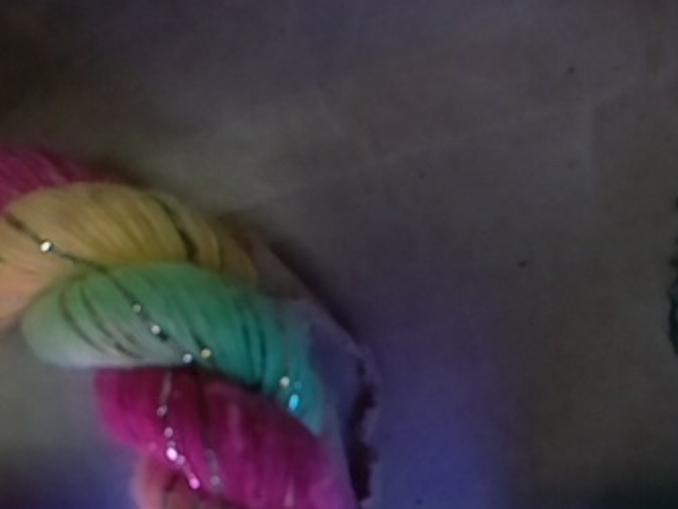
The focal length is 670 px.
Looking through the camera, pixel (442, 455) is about 3.0 in away.
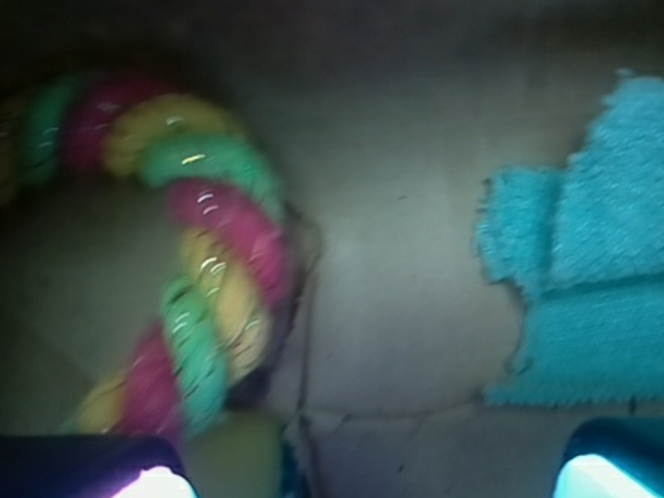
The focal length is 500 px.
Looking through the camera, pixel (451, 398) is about 4.0 in away.
